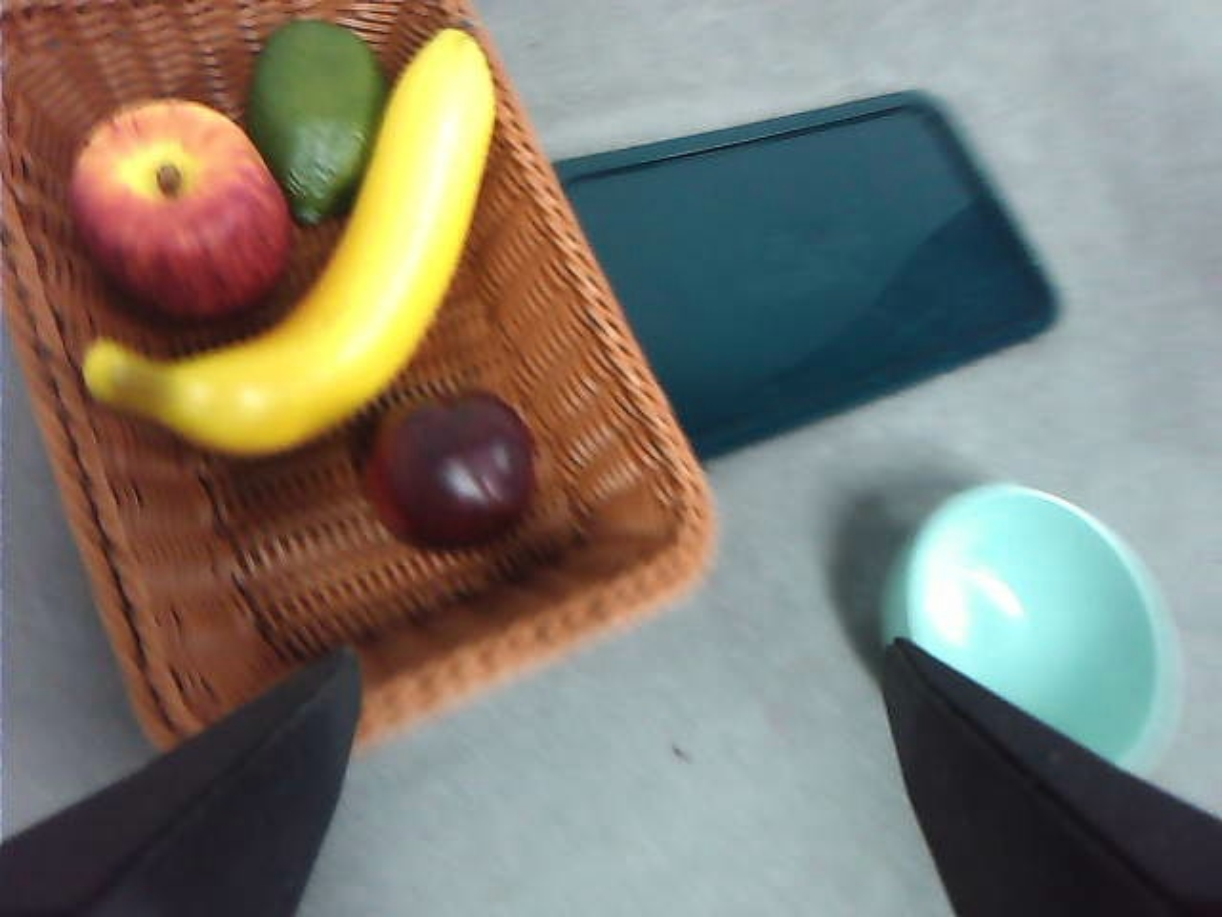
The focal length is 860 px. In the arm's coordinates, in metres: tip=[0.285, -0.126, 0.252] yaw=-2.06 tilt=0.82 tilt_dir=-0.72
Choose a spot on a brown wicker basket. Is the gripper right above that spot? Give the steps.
Brown wicker basket: at (575, 344)
Where the gripper would land: (486, 789)
Offset right in the picture ≈ 0.021 m
Offset up in the picture ≈ 0.163 m
Picture right, in the arm's axes = (cos(yaw), sin(yaw)) = (cos(-2.06), sin(-2.06)) = (-0.470, -0.883)
Picture up, in the arm's axes = (-sin(yaw), cos(yaw)) = (0.883, -0.470)
Move = offset right · picture right + offset up · picture up = 0.021 · (-0.470, -0.883) + 0.163 · (0.883, -0.470) = (0.134, -0.095) m
Goal = tip + move = (0.285, -0.126) + (0.134, -0.095) = (0.419, -0.221) m
Distance to move = √(0.134² + (-0.095)²) = 0.164 m
Lined up (within 0.02 m)? 0.164 ≥ 0.02, so no
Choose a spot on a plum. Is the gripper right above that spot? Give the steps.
Plum: at (453, 469)
Where the gripper would land: (486, 789)
Offset right in the picture ≈ -0.023 m
Offset up in the picture ≈ 0.093 m
Picture right, in the arm's axes = (cos(yaw), sin(yaw)) = (cos(-2.06), sin(-2.06)) = (-0.470, -0.883)
Picture up, in the arm's axes = (-sin(yaw), cos(yaw)) = (0.883, -0.470)
Move = offset right · picture right + offset up · picture up = -0.023 · (-0.470, -0.883) + 0.093 · (0.883, -0.470) = (0.093, -0.023) m
Goal = tip + move = (0.285, -0.126) + (0.093, -0.023) = (0.378, -0.149) m
Distance to move = √(0.093² + (-0.023)²) = 0.096 m
Lined up (within 0.02 m)? 0.096 ≥ 0.02, so no
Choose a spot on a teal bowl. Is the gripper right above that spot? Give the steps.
Teal bowl: at (1032, 612)
Where the gripper would land: (486, 789)
Offset right in the picture ≈ 0.254 m
Offset up in the picture ≈ 0.082 m
Picture right, in the arm's axes = (cos(yaw), sin(yaw)) = (cos(-2.06), sin(-2.06)) = (-0.470, -0.883)
Picture up, in the arm's axes = (-sin(yaw), cos(yaw)) = (0.883, -0.470)
Move = offset right · picture right + offset up · picture up = 0.254 · (-0.470, -0.883) + 0.082 · (0.883, -0.470) = (-0.047, -0.263) m
Goal = tip + move = (0.285, -0.126) + (-0.047, -0.263) = (0.238, -0.389) m
Distance to move = √((-0.047)² + (-0.263)²) = 0.267 m
Lined up (within 0.02 m)? 0.267 ≥ 0.02, so no
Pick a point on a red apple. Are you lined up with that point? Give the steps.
Red apple: at (178, 203)
Where the gripper would land: (486, 789)
Offset right in the picture ≈ -0.119 m
Offset up in the picture ≈ 0.175 m
Picture right, in the arm's axes = (cos(yaw), sin(yaw)) = (cos(-2.06), sin(-2.06)) = (-0.470, -0.883)
Picture up, in the arm's axes = (-sin(yaw), cos(yaw)) = (0.883, -0.470)
Move = offset right · picture right + offset up · picture up = -0.119 · (-0.470, -0.883) + 0.175 · (0.883, -0.470) = (0.210, 0.023) m
Goal = tip + move = (0.285, -0.126) + (0.210, 0.023) = (0.495, -0.103) m
Distance to move = √(0.210² + 0.023²) = 0.211 m
Lined up (within 0.02 m)? 0.211 ≥ 0.02, so no
